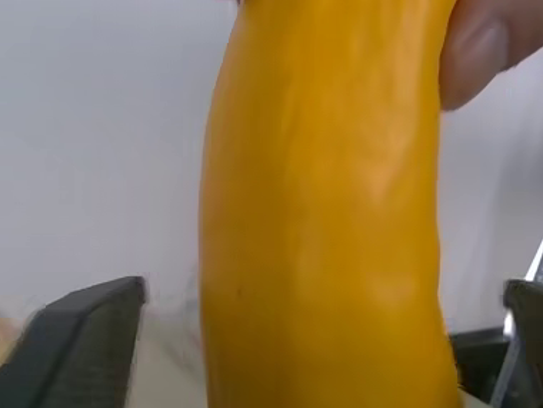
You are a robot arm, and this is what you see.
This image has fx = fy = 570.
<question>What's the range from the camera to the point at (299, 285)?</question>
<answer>7.6 cm</answer>
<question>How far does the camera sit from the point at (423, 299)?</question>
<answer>7.9 cm</answer>
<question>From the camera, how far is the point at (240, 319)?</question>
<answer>8.3 cm</answer>
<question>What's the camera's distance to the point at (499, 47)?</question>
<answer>9.7 cm</answer>
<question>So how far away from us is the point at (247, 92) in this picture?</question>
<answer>8.5 cm</answer>
